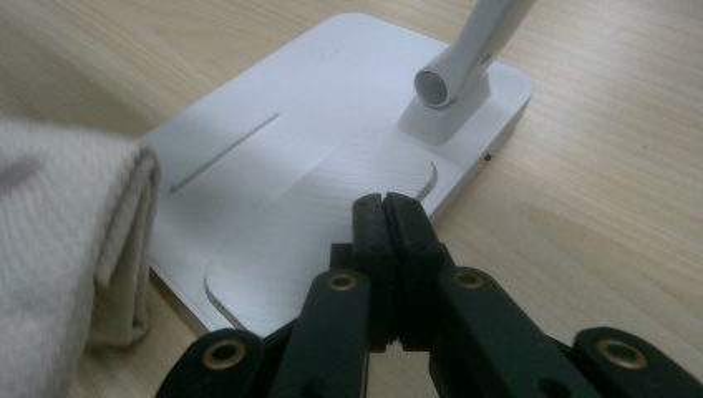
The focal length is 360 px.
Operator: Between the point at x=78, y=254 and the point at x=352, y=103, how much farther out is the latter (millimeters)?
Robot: Around 82 mm.
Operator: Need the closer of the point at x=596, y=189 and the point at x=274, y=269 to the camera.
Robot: The point at x=274, y=269.
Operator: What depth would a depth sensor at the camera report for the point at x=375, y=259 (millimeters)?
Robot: Around 74 mm.
